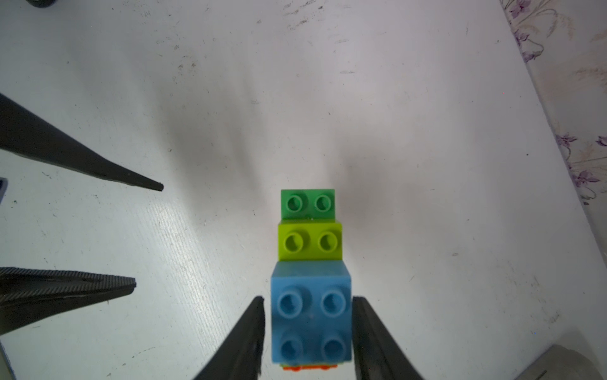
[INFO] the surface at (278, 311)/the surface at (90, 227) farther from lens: surface at (90, 227)
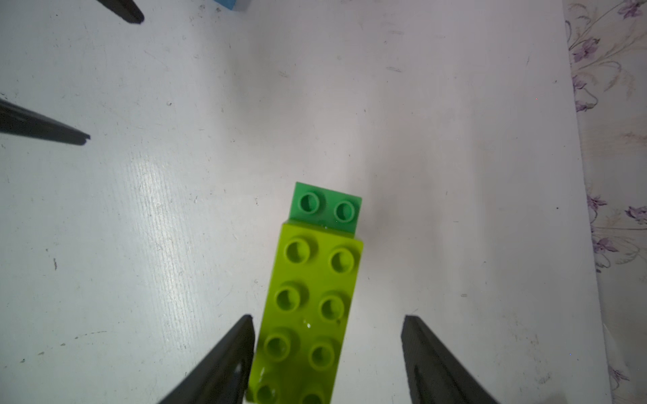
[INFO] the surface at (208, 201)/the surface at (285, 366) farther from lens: surface at (208, 201)
